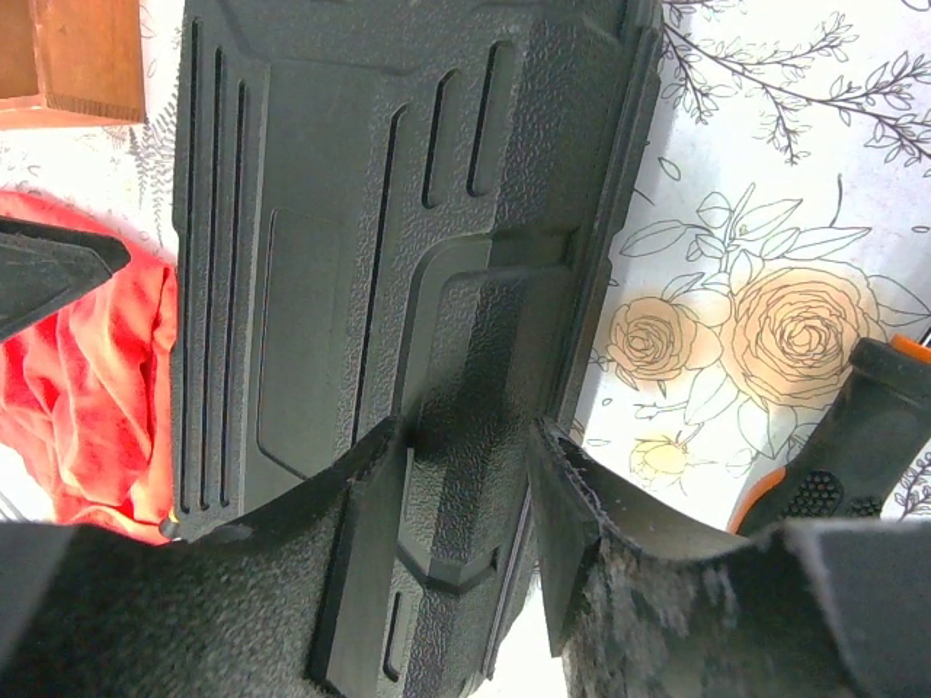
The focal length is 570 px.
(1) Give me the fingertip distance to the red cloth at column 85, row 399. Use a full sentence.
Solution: The red cloth at column 85, row 399 sits 28.3 cm from the gripper's fingertips.
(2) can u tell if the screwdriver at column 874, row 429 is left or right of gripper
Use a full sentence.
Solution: The lateral correction needed for the screwdriver at column 874, row 429 is to the right.
